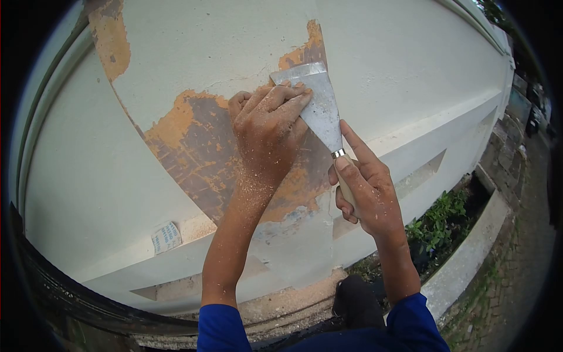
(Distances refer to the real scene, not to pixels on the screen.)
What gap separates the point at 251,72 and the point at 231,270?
0.943ft

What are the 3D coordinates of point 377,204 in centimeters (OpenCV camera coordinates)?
(9.2, 2.1, 16.6)

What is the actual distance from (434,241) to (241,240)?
1.99 meters

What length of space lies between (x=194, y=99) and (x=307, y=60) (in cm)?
15.0

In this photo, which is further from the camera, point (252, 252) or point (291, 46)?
point (252, 252)

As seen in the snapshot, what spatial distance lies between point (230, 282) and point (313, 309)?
1.02m

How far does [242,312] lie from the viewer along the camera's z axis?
103.9 cm

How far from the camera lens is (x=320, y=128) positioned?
202 mm

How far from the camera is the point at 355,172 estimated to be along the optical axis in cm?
18.0

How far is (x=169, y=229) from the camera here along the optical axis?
0.37 metres

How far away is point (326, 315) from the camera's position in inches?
38.25

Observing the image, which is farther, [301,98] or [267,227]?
[267,227]

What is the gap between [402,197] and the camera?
0.87 meters

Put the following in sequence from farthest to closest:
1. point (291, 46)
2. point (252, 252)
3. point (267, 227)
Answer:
point (252, 252), point (267, 227), point (291, 46)

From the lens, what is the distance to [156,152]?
201 millimetres

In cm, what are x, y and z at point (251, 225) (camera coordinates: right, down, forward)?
(-4.7, 5.6, 23.4)

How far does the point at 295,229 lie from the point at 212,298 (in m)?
0.29

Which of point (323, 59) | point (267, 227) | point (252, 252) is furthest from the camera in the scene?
point (252, 252)

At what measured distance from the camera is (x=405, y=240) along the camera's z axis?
0.18m

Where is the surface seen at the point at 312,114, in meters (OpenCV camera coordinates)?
(0.030, -0.081, 0.200)

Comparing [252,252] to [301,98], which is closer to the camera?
[301,98]

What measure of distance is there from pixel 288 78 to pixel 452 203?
284.2 cm

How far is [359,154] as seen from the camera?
7.47 inches
